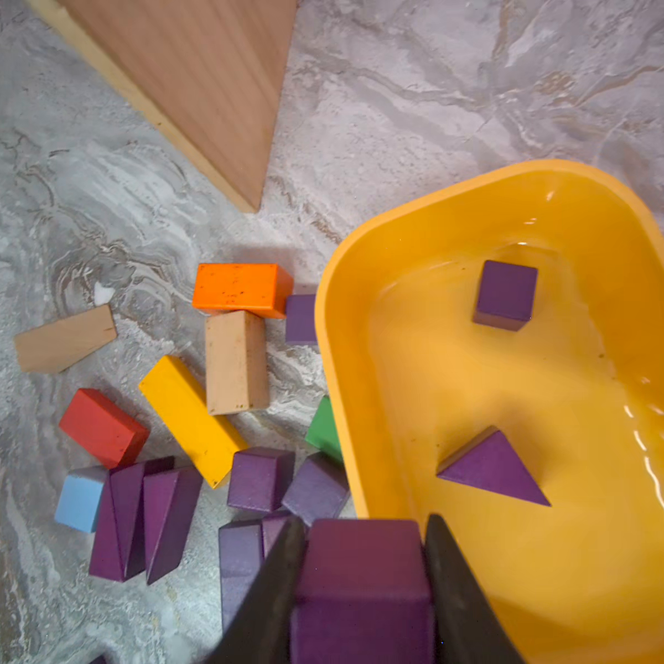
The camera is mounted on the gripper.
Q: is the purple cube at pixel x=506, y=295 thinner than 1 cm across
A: Nope
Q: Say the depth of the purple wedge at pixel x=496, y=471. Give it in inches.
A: I'd say 7.5 in.
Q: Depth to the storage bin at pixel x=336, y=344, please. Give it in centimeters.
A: Depth: 19.7 cm.
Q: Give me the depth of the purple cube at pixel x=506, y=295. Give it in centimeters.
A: I'd estimate 20.7 cm.
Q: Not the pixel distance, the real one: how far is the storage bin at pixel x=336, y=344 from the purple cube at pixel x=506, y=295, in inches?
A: They're about 3.8 in apart.
